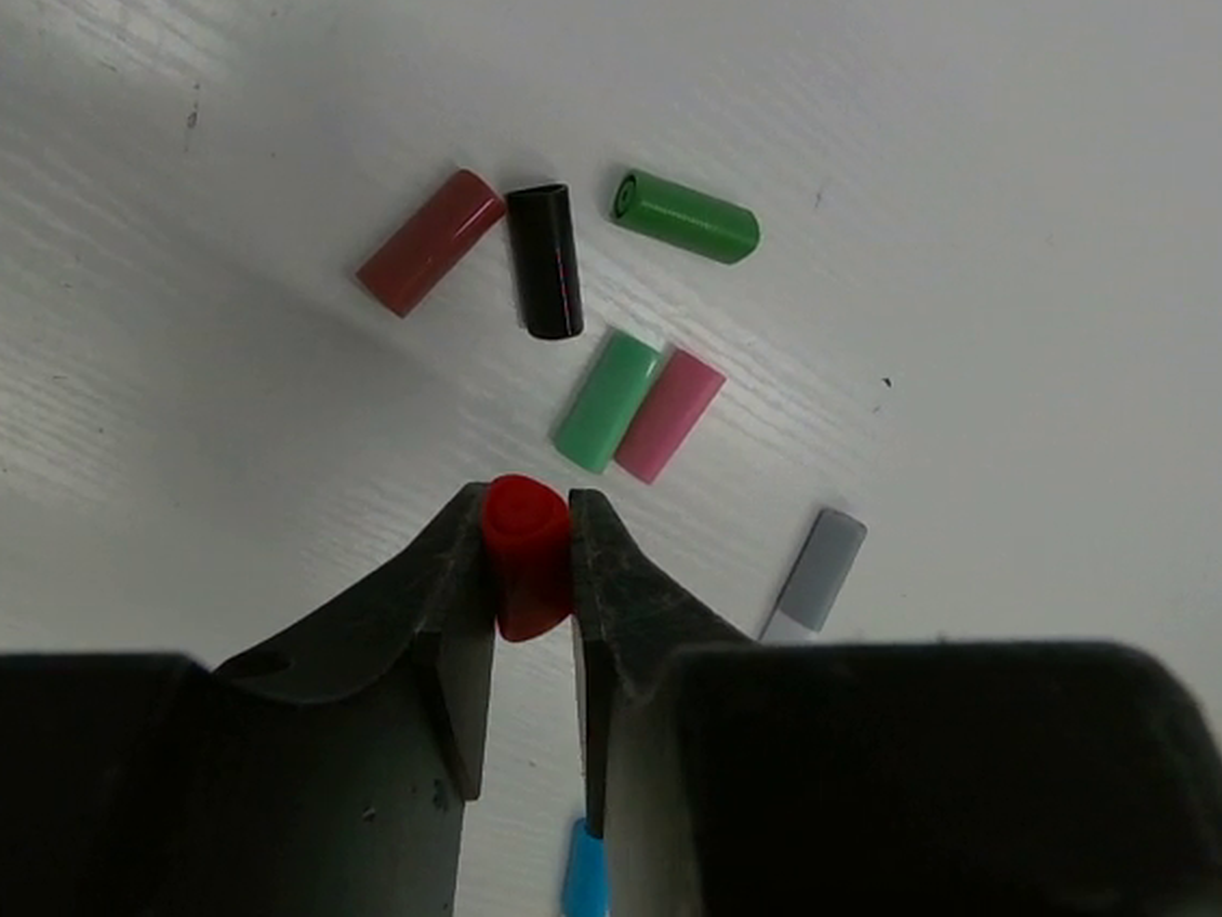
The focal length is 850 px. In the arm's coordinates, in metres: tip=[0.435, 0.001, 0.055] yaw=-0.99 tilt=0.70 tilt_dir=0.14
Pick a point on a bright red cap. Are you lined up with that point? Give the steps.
Bright red cap: at (524, 515)
Going straight down, the gripper lands at: (481, 441)
Gap right in the picture ≈ -0.008 m, after correcting for the viewing angle (in raw pixels, the point is right of the landing spot)
Gap up in the picture ≈ 0.009 m, after correcting for the viewing angle (in raw pixels, the point is below the landing spot)
Picture right, in the arm's axes = (cos(yaw), sin(yaw)) = (cos(-0.99), sin(-0.99)) = (0.549, -0.836)
Picture up, in the arm's axes = (-sin(yaw), cos(yaw)) = (0.836, 0.549)
Move = gap right * picture right + gap up * picture up = -0.008 * (0.549, -0.836) + 0.009 * (0.836, 0.549) = (0.003, 0.012) m
New position = tip + move = (0.435, 0.001) + (0.003, 0.012) = (0.438, 0.013) m
Length of the move = sqrt(0.003^2 + 0.012^2) = 0.012 m
Lined up (within 0.02 m)? 0.012 < 0.02, so yes
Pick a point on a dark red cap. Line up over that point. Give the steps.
Dark red cap: at (461, 213)
Going straight down, the gripper lands at: (481, 441)
Gap right in the picture ≈ -0.004 m
Gap up in the picture ≈ 0.049 m
Picture right, in the arm's axes = (cos(yaw), sin(yaw)) = (cos(-0.99), sin(-0.99)) = (0.549, -0.836)
Picture up, in the arm's axes = (-sin(yaw), cos(yaw)) = (0.836, 0.549)
Move = gap right * picture right + gap up * picture up = -0.004 * (0.549, -0.836) + 0.049 * (0.836, 0.549) = (0.039, 0.030) m
New position = tip + move = (0.435, 0.001) + (0.039, 0.030) = (0.474, 0.031) m
Length of the move = sqrt(0.039^2 + 0.030^2) = 0.049 m
Already lined up (within 0.02 m)? 0.049 >= 0.02, so no
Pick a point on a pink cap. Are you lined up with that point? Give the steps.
Pink cap: at (686, 386)
Going straight down, the gripper lands at: (481, 441)
Gap right in the picture ≈ 0.047 m
Gap up in the picture ≈ 0.010 m
Picture right, in the arm's axes = (cos(yaw), sin(yaw)) = (cos(-0.99), sin(-0.99)) = (0.549, -0.836)
Picture up, in the arm's axes = (-sin(yaw), cos(yaw)) = (0.836, 0.549)
Move = gap right * picture right + gap up * picture up = 0.047 * (0.549, -0.836) + 0.010 * (0.836, 0.549) = (0.034, -0.034) m
New position = tip + move = (0.435, 0.001) + (0.034, -0.034) = (0.469, -0.033) m
Length of the move = sqrt(0.034^2 + (-0.034)^2) = 0.048 m
Lined up (within 0.02 m)? 0.048 >= 0.02, so no
